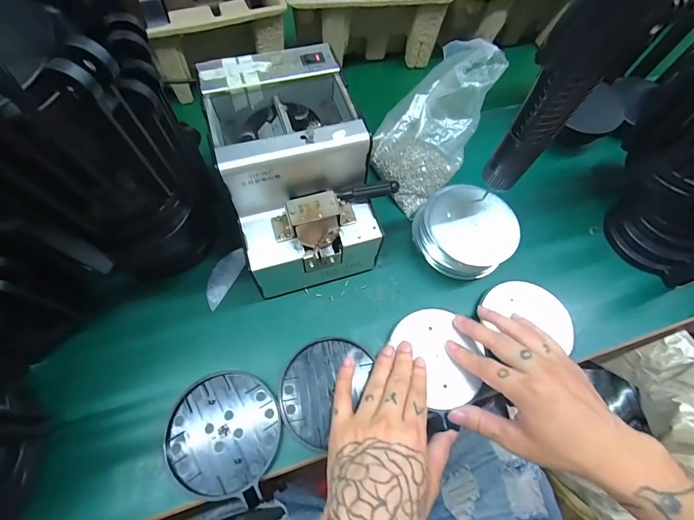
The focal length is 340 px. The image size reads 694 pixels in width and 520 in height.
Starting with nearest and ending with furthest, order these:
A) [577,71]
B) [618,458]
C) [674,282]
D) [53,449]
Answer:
[577,71] < [618,458] < [53,449] < [674,282]

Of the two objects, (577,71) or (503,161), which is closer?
(577,71)

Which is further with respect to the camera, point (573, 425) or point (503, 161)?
point (503, 161)

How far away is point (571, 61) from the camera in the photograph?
0.224 meters

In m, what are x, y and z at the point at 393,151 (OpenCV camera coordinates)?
(0.058, -0.135, 0.431)

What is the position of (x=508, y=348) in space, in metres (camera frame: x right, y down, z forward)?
(0.145, 0.079, 0.309)

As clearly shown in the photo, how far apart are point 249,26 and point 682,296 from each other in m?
0.617

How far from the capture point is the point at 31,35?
0.204 metres

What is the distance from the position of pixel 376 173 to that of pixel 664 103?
305 millimetres

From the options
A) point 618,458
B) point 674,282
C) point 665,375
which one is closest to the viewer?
point 618,458

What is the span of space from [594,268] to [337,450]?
1.239 feet

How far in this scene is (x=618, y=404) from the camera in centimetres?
62.2

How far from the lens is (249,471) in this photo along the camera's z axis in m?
0.297

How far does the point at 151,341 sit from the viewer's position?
13.58 inches

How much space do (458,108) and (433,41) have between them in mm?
167

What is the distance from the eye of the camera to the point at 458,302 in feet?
1.218

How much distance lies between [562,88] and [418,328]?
0.232m

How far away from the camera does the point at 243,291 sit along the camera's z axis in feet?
1.214

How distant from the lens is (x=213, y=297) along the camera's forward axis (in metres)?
0.362

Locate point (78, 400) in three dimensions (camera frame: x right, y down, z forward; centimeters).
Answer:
(-24.4, 12.8, 31.3)

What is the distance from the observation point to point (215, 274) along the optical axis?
37.2cm

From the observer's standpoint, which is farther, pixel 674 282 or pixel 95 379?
pixel 674 282

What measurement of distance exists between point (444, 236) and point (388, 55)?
36.5 cm
